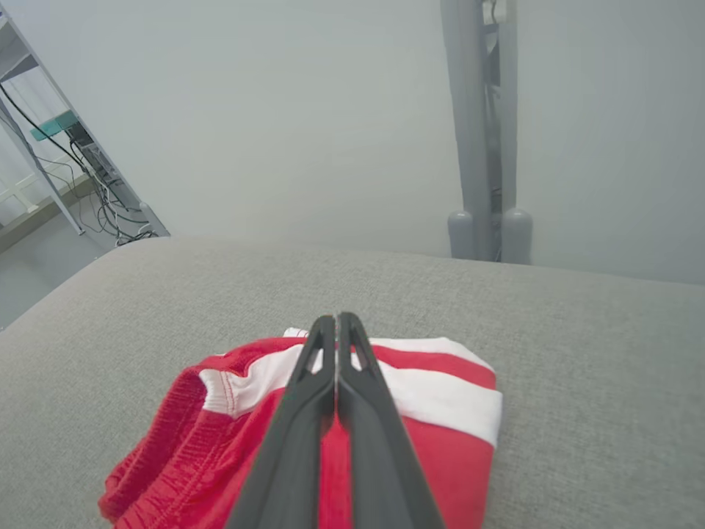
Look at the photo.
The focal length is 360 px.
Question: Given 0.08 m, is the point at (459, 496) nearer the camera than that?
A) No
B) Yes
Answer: A) No

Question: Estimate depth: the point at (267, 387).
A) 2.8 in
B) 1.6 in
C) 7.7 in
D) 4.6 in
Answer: C) 7.7 in

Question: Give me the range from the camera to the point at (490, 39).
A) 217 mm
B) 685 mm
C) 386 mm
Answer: C) 386 mm

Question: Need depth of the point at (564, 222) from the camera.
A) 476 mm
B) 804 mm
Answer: A) 476 mm

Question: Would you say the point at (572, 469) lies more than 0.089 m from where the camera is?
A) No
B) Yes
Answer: B) Yes

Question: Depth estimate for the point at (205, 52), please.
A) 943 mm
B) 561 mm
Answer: B) 561 mm

